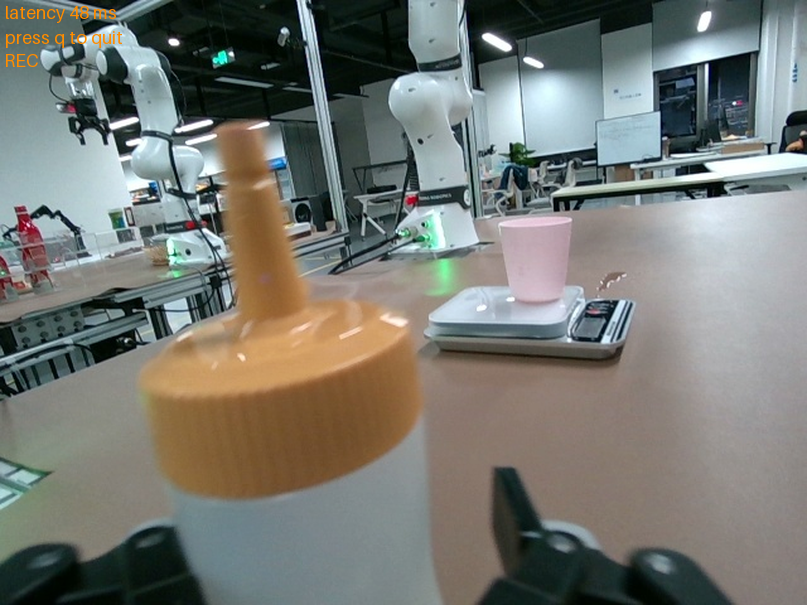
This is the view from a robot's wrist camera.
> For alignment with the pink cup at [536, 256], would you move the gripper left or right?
right
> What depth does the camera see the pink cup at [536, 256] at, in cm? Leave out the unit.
49.9
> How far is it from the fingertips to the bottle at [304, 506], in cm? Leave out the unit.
8.6
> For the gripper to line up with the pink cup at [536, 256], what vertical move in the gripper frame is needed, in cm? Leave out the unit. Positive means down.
-7.0
